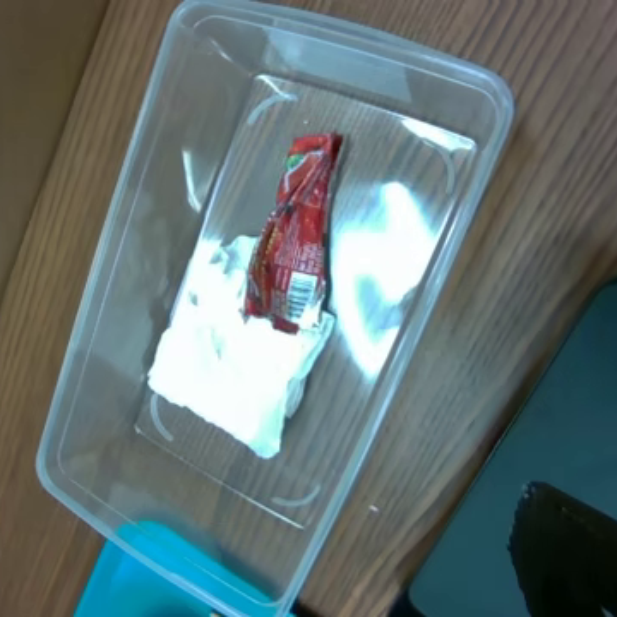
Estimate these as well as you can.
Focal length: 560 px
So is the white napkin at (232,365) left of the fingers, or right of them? left
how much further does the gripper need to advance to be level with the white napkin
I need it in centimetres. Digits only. 27.7
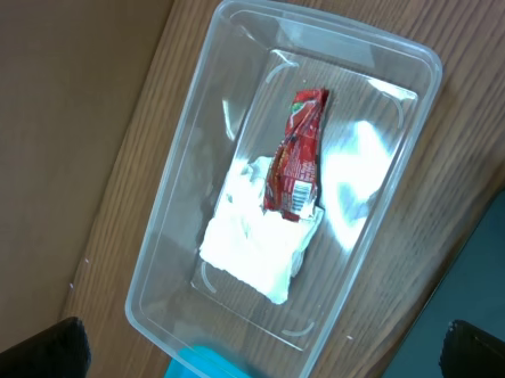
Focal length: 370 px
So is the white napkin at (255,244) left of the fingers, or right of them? left
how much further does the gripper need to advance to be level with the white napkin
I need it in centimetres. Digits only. 27.6
